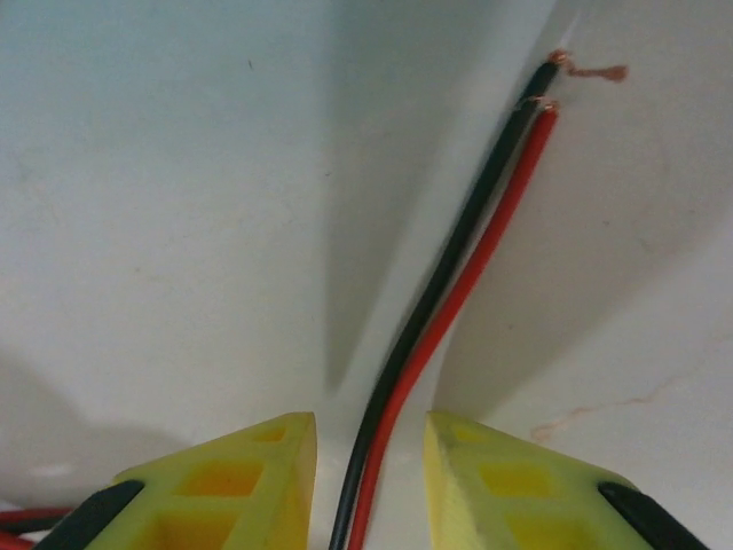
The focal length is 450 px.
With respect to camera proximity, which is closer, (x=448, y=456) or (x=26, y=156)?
(x=448, y=456)

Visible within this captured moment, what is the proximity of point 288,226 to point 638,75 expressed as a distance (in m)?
0.067

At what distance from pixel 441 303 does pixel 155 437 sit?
0.241ft

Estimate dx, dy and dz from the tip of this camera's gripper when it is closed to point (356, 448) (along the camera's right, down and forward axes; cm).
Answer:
(-0.3, 0.4, 0.2)

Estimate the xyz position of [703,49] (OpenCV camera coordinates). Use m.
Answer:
(0.055, -0.037, 0.073)

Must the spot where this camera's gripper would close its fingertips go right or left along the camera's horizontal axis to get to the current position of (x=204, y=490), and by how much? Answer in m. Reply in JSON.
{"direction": "left", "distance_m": 0.027}

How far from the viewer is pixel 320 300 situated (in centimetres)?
9.1

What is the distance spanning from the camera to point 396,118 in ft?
0.268

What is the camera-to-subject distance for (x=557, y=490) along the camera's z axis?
0.214 feet

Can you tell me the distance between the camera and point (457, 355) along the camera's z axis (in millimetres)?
90

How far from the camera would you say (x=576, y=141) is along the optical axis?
0.257 feet

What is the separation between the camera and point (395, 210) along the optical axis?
85mm

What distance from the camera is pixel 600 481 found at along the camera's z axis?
6.5cm

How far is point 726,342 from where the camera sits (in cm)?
8.2

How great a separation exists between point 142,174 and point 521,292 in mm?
79

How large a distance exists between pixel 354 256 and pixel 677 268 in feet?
0.194

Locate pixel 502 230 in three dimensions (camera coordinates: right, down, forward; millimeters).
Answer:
(25, -8, 81)

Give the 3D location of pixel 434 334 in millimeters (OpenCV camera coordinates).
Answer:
(14, 11, 87)

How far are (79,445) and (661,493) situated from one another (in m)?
0.131

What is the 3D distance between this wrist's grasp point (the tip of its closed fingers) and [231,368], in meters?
0.033

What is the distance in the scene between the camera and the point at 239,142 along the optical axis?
0.087 meters

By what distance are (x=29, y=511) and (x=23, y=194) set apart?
7.9 centimetres

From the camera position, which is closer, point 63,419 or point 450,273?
point 450,273

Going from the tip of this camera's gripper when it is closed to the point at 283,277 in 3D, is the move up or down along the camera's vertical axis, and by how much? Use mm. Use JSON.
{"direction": "up", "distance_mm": 33}
